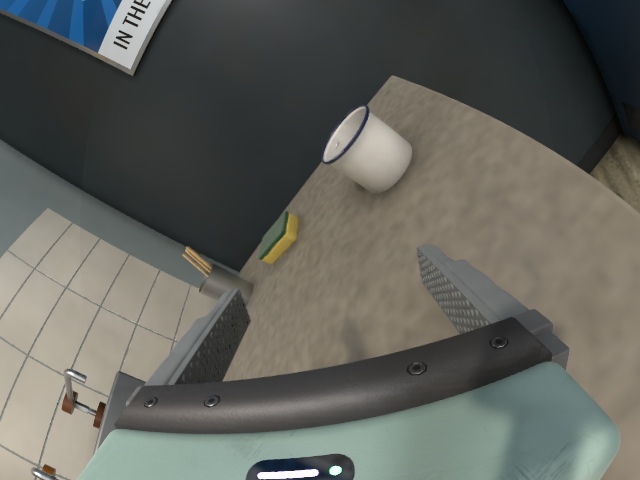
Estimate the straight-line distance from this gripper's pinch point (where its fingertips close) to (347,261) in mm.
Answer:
188

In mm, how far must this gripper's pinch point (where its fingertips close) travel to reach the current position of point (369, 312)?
122

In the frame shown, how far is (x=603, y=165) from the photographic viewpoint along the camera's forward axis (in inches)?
31.22

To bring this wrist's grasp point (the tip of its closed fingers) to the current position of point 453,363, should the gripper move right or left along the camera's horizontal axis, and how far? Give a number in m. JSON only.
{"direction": "right", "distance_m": 0.023}

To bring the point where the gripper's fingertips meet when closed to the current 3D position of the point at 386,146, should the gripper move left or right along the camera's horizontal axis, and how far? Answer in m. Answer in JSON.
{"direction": "right", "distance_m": 0.069}

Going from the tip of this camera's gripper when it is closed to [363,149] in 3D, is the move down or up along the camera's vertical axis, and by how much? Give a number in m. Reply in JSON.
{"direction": "up", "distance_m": 0.128}

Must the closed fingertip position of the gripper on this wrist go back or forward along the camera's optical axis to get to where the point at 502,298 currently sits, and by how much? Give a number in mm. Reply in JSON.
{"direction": "back", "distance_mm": 89}

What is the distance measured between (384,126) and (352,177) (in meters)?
0.073

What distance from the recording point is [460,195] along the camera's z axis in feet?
0.834

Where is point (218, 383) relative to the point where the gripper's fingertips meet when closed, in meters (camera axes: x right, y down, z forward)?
(-0.034, 0.011, -0.110)

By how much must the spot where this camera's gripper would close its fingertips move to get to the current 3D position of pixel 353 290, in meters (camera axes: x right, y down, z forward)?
(0.030, 0.027, 0.147)

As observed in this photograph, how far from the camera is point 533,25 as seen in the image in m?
0.557

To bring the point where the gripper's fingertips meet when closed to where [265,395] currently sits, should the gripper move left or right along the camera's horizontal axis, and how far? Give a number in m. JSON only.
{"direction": "left", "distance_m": 0.019}

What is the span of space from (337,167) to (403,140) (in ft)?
0.290

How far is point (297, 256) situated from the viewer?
51.1cm

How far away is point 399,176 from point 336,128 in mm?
111

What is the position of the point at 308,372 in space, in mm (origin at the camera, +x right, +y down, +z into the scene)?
(-3, 33, 71)

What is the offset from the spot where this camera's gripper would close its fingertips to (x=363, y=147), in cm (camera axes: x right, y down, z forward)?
(4.1, -13.0, 14.0)

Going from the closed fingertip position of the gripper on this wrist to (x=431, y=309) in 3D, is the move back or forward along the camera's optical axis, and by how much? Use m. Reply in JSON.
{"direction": "forward", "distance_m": 0.043}

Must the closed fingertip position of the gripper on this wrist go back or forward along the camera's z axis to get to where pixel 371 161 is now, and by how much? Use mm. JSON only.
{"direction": "forward", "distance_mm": 150}
